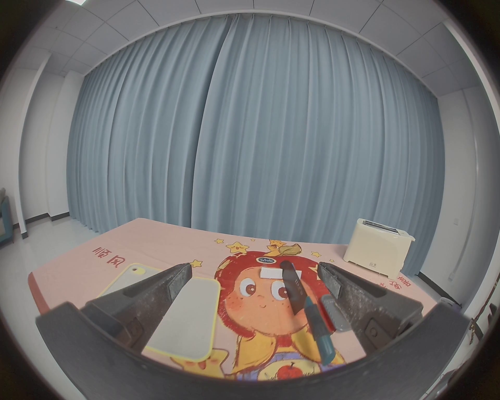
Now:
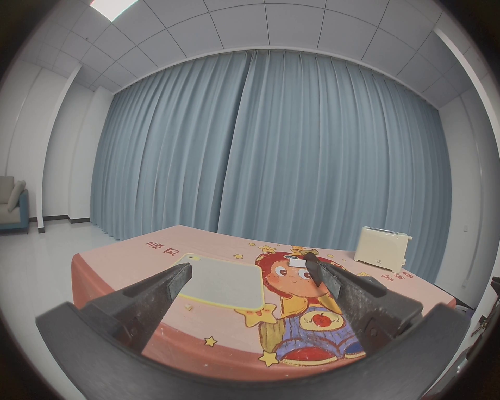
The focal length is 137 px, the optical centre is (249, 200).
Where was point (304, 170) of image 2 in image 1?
[288, 146]
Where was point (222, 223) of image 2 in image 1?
[196, 209]
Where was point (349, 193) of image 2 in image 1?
[339, 174]
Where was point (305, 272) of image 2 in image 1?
[281, 286]
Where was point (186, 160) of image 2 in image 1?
[153, 140]
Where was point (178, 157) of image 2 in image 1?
[145, 136]
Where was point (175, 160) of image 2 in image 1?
[142, 141]
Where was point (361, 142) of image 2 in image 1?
[354, 118]
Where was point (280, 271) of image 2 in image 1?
[247, 287]
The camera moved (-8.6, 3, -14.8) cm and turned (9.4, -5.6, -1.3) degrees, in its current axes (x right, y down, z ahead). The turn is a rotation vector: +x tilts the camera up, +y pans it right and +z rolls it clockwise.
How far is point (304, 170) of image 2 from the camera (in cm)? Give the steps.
Match in image 1: (288, 146)
Lens distortion: small
Without the rotation = (288, 146) rotated by (-9.4, 5.6, 1.3) degrees = (302, 170)
Parallax in x = 302 − 304 = -2 px, too small to triangulate
Estimated depth ≈ 112.3 cm
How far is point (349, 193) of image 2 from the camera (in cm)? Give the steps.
Match in image 1: (339, 174)
Lens distortion: too large to triangulate
Estimated depth ≈ 106.8 cm
